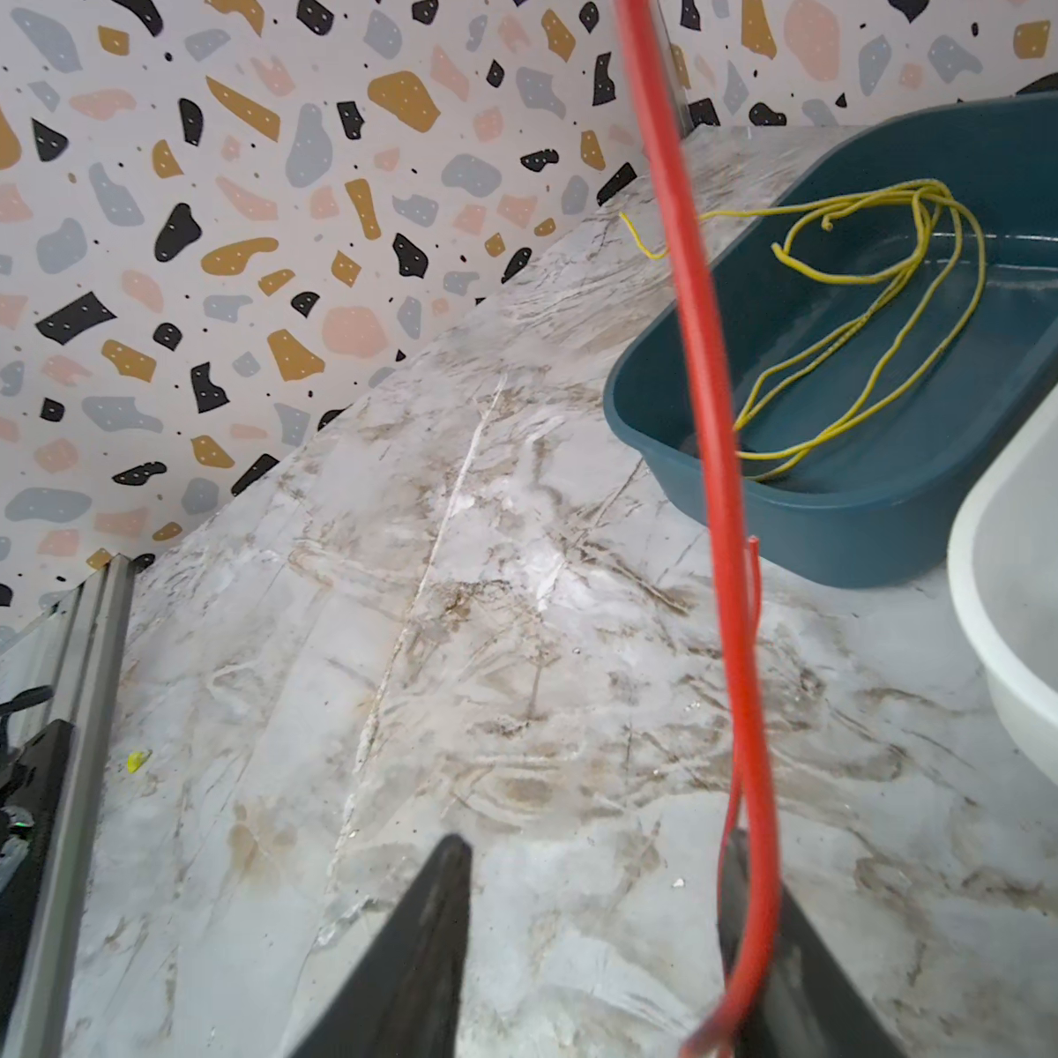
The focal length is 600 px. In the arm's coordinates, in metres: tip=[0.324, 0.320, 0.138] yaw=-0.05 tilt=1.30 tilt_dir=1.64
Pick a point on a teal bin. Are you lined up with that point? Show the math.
Teal bin: pixel (1046, 138)
Spot straight below the gripper: (755, 1010)
Gap right in the picture ≈ 0.211 m
Gap up in the picture ≈ 0.281 m
Picture right, in the arm's axes = (cos(yaw), sin(yaw)) = (cos(-0.05), sin(-0.05)) = (0.999, -0.050)
Picture up, in the arm's axes = (-sin(yaw), cos(yaw)) = (0.050, 0.999)
Move = gap right * picture right + gap up * picture up = 0.211 * (0.999, -0.050) + 0.281 * (0.050, 0.999) = (0.225, 0.270) m
Goal = tip + move = (0.324, 0.320) + (0.225, 0.270) = (0.549, 0.590) m
Distance to move = sqrt(0.225^2 + 0.270^2) = 0.351 m
Lined up (within 0.02 m)? 0.351 >= 0.02, so no
